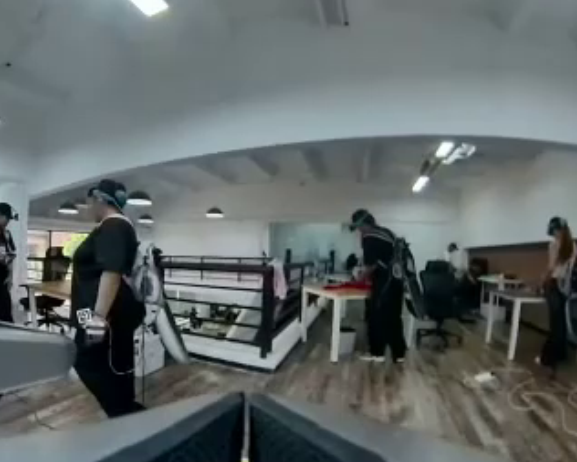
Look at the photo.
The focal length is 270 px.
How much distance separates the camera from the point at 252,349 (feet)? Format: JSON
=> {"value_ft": 8.9}
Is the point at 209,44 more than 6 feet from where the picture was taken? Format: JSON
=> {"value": true}
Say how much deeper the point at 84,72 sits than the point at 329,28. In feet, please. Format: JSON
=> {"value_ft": 1.5}
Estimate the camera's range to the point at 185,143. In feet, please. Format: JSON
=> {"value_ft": 9.6}
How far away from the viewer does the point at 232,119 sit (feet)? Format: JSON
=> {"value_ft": 9.2}
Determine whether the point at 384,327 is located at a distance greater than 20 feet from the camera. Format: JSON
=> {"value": false}
